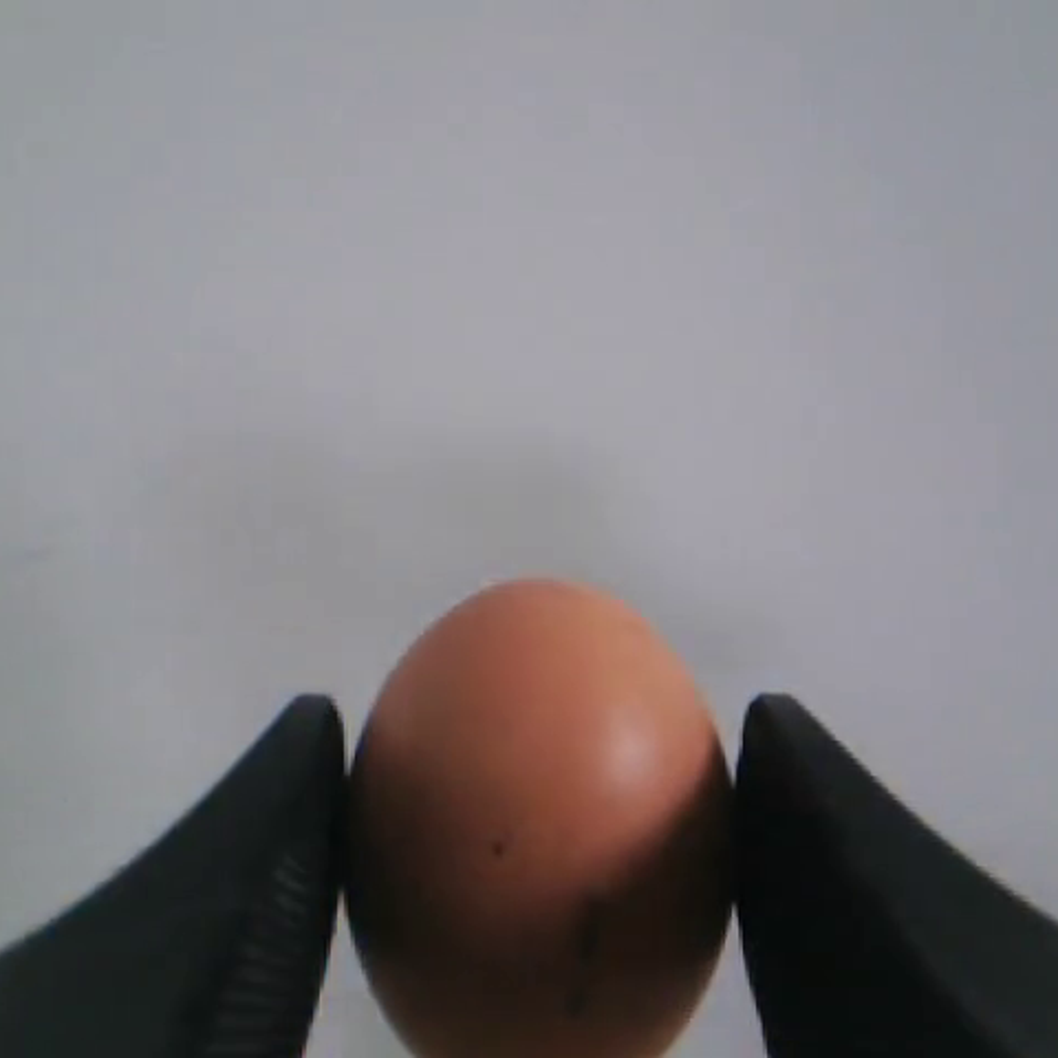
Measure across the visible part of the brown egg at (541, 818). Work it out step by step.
Physical size ≈ 3.7 cm
Edges: (351, 818), (728, 818)
Apparent size = 728 - 351 = 377 px
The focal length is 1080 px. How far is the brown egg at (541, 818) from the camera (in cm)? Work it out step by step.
Distance = focal length × physical size / apparent size = 1080 × 3.7 / 377 = 10.6 cm
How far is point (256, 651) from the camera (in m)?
0.506
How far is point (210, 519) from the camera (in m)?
0.494
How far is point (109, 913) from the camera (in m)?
0.077
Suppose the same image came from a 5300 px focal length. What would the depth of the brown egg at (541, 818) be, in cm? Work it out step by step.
Distance = focal length × physical size / apparent size = 5300 × 3.7 / 377 = 52.0 cm
